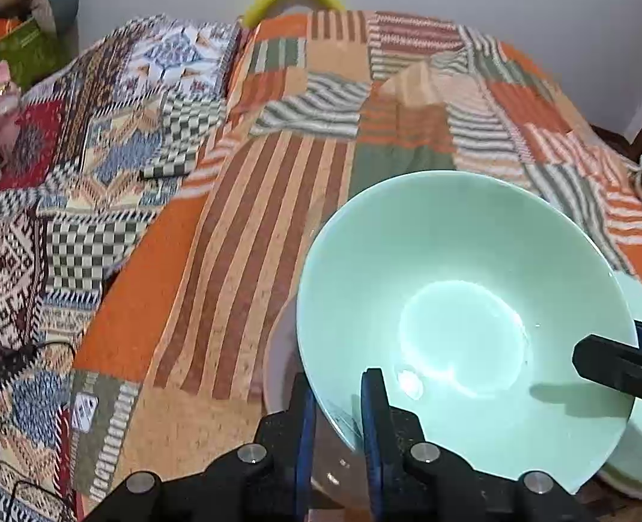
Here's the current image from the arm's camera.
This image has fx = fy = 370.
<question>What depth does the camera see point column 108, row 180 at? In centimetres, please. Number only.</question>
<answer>44.2</answer>
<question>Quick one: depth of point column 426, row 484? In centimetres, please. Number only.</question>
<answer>6.5</answer>
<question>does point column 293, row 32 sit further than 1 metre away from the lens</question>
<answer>No.</answer>
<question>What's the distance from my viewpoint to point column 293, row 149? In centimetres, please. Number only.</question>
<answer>36.6</answer>
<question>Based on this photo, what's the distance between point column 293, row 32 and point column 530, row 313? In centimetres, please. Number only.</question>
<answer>68.9</answer>
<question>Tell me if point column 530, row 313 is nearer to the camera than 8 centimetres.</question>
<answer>No.</answer>
